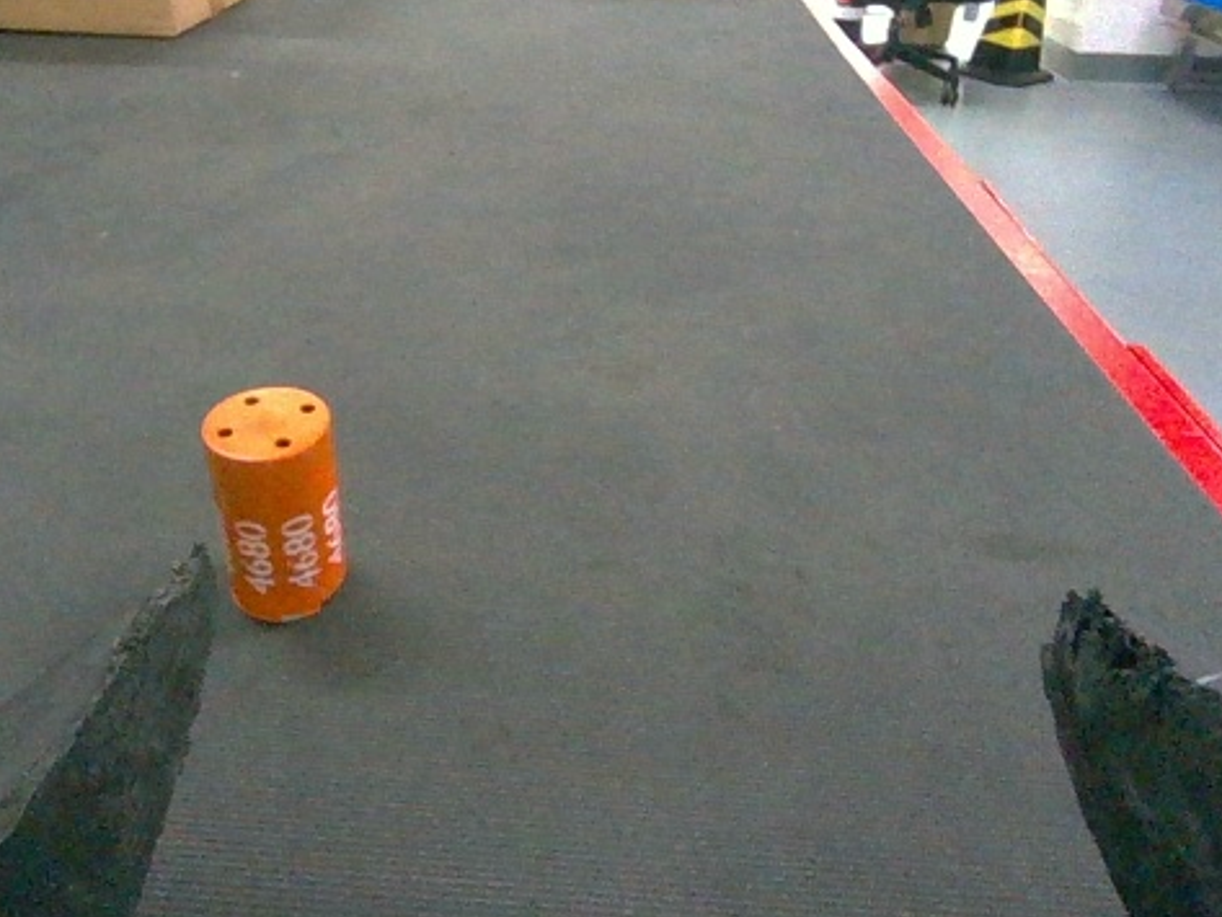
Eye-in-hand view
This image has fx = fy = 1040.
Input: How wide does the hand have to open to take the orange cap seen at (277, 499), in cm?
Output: 4.3
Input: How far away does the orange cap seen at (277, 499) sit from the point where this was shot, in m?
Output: 0.363
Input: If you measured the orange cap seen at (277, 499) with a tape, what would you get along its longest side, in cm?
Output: 8.9
